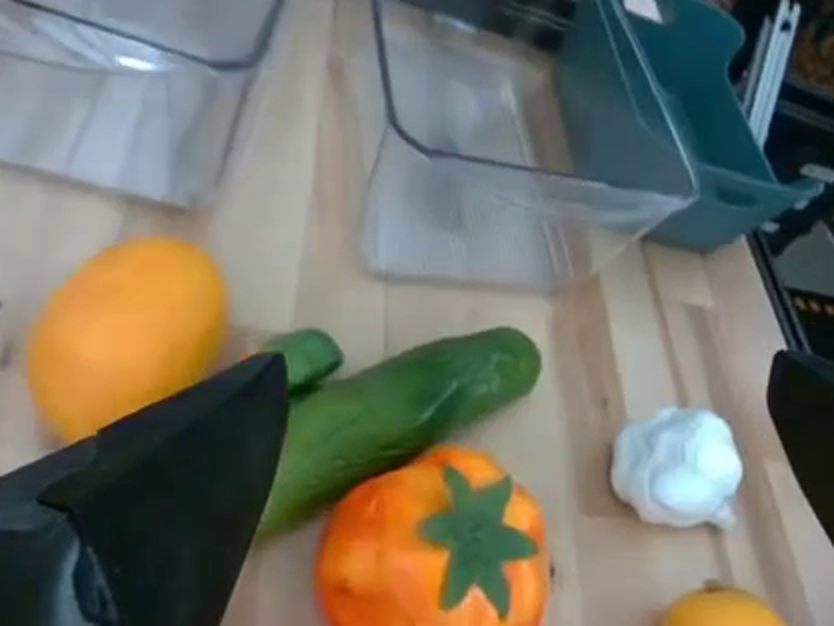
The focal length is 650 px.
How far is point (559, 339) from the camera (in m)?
0.35
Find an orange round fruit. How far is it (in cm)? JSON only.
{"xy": [125, 339], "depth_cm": 21.1}
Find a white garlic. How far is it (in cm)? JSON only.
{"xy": [681, 467], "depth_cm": 27.6}
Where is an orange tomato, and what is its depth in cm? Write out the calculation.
Pixel: (423, 537)
Endpoints: (323, 535), (545, 535)
Size in the image = 545 − 323 = 222 px
True size ≈ 7.5 cm
Depth = focal length × true size / size in the image = 650 × 7.5 / 222 = 22.0 cm
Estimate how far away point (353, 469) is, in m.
0.24
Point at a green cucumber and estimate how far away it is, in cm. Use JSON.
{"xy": [395, 405], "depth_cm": 25.3}
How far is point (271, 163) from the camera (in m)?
0.34
